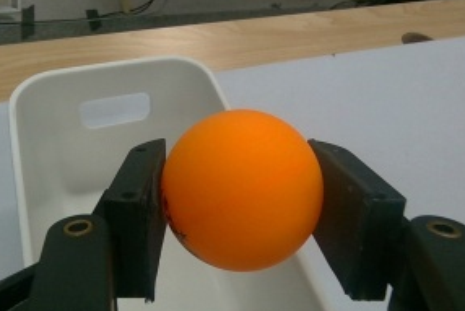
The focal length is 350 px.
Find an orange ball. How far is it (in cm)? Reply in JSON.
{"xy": [241, 175], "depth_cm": 8.2}
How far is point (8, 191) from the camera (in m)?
0.246
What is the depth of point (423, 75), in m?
0.362
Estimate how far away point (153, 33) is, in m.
0.394
